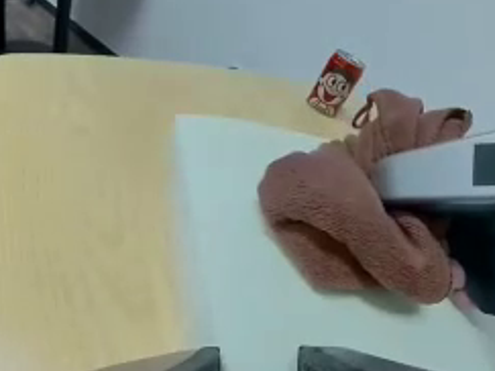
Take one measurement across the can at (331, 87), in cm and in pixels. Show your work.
Actual span: about 8.8 cm
Endpoints: (317, 111), (351, 58)
Apparent span = sqrt((351 - 317)^2 + (111 - 58)^2) = 63 px
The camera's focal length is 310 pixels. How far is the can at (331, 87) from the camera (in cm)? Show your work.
Distance from the camera = focal length * actual span / apparent span = 310 * 8.8 / 63 = 43.3 cm
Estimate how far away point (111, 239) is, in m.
0.181
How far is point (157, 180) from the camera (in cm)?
22.9
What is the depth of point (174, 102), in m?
0.309
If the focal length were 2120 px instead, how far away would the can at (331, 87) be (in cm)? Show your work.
Distance from the camera = focal length * actual span / apparent span = 2120 * 8.8 / 63 = 296.1 cm
